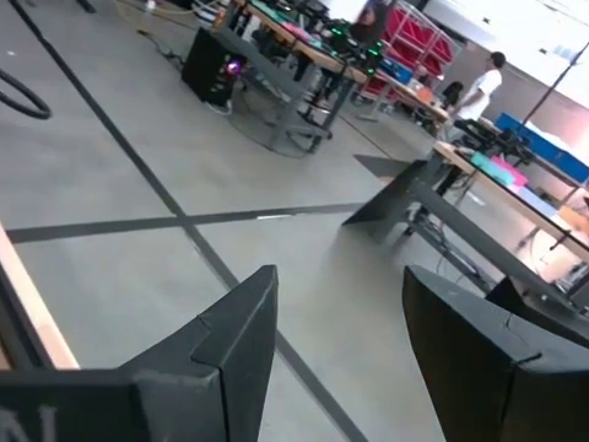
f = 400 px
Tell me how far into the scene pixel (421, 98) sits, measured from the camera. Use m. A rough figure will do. 4.86m
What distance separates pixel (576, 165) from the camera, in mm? 4029mm
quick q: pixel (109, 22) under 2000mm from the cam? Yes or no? No
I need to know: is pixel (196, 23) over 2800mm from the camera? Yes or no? Yes
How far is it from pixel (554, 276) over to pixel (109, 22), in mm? 4305mm
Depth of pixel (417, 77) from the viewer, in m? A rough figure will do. 5.13m
